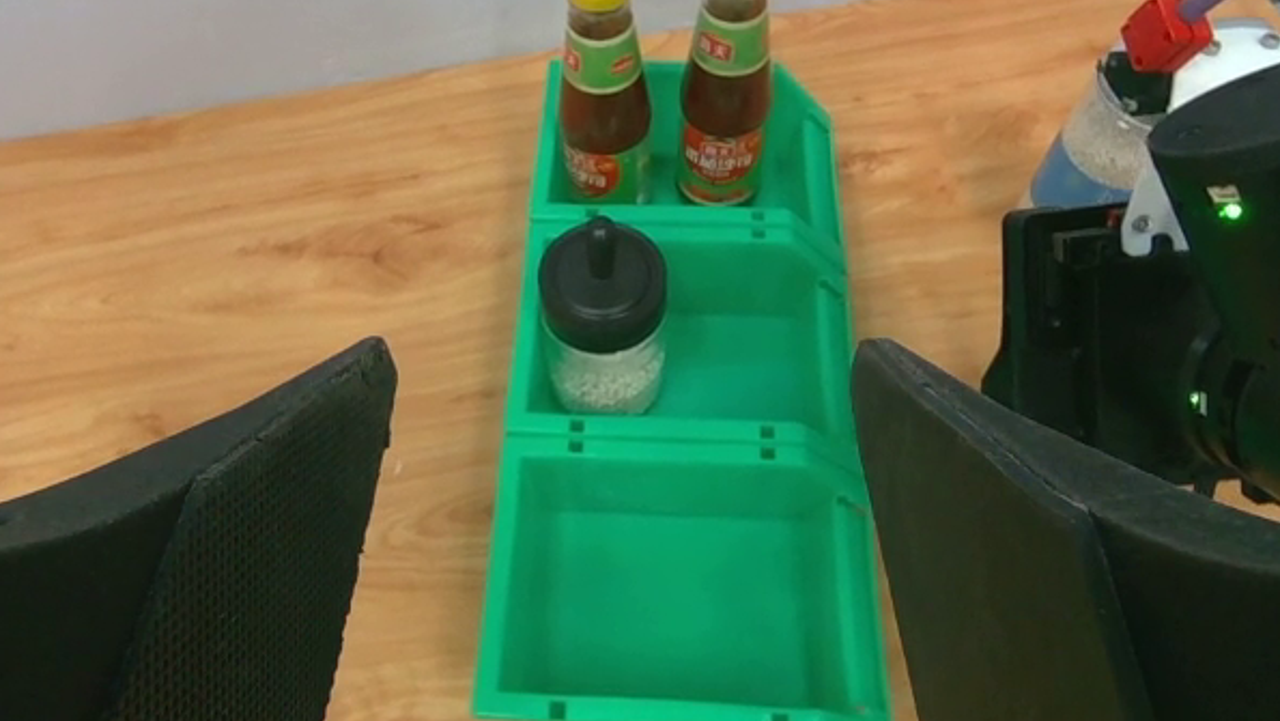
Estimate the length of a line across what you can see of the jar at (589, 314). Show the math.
Physical size ~ 5.7 cm
Edge pixels: (543, 314), (663, 314)
Size in pixels = 663 - 543 = 120 px
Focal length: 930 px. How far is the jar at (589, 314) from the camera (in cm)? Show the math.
Depth = focal length * physical size / size in pixels = 930 * 5.7 / 120 = 44.2 cm
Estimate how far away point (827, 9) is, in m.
0.70
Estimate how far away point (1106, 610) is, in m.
0.07
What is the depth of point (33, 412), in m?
0.53
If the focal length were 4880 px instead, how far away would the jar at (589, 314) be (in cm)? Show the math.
Depth = focal length * physical size / size in pixels = 4880 * 5.7 / 120 = 231.8 cm
